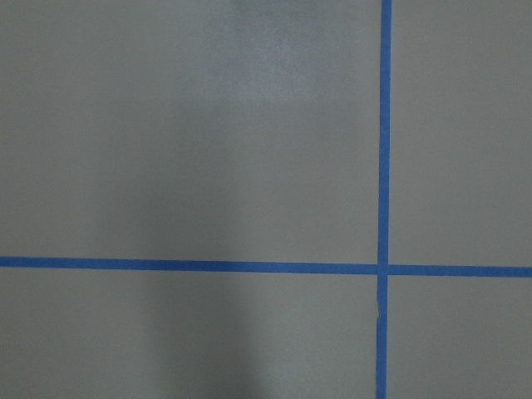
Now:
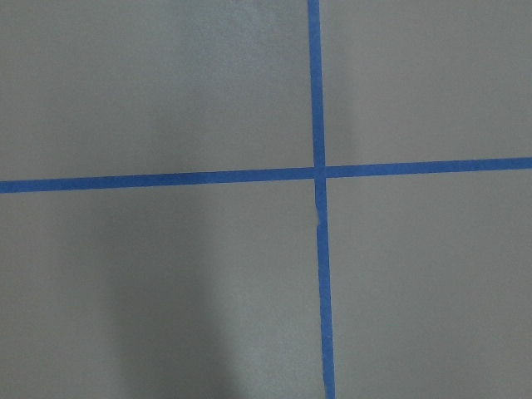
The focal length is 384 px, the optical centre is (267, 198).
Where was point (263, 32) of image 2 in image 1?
[338, 140]
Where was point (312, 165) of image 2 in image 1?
[375, 262]
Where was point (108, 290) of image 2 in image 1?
[184, 362]
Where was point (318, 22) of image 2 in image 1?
[388, 134]
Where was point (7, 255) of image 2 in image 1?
[99, 323]
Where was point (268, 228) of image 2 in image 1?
[331, 316]
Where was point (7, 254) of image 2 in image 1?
[98, 323]
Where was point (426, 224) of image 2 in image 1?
[477, 322]
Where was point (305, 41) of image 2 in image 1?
[375, 150]
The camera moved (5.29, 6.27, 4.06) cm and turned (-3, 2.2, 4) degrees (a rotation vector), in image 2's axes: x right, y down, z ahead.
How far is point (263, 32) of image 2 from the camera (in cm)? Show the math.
Same point in image 1: (338, 140)
Lens distortion: small
Corrected for the turn = (338, 140) rotated by (3, -2.2, -4) degrees = (319, 115)
Shift in y = 115 − 32 = 83 px
Pixels from centre = 115 − 198 = -83 px
Depth = (focal length × move down − pixels from centre × move ahead) / shift = (384 × 6.27 − (-83) × 4.06) / 83 = (2407.68 − (-336.98)) / 83 = 2744.66 / 83 = 33.1 cm
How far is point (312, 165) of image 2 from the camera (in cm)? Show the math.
Same point in image 1: (375, 262)
Lens distortion: small
Corrected for the turn = (375, 262) rotated by (3, -2.2, -4) degrees = (362, 234)
Shift in y = 234 − 165 = 69 px
Pixels from centre = 234 − 198 = 36 px
Depth = (focal length × move down − pixels from centre × move ahead) / shift = (384 × 6.27 − 36 × 4.06) / 69 = (2407.68 − 146.16) / 69 = 2261.52 / 69 = 32.8 cm
